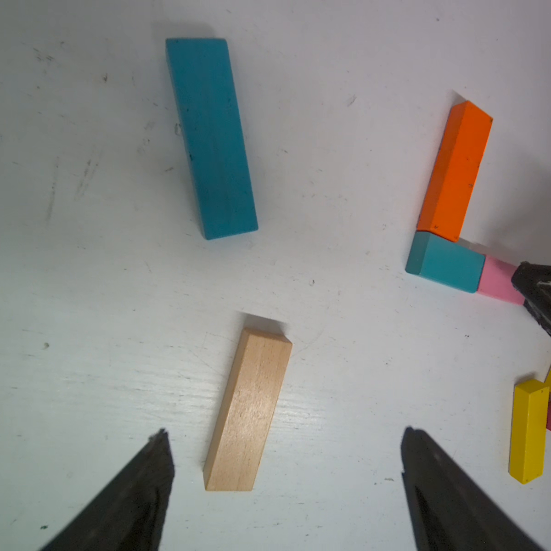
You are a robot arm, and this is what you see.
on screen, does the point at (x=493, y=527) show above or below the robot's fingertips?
below
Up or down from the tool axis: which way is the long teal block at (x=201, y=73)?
up
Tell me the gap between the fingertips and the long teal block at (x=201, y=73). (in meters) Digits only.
0.156
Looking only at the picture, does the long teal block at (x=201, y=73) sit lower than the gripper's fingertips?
no
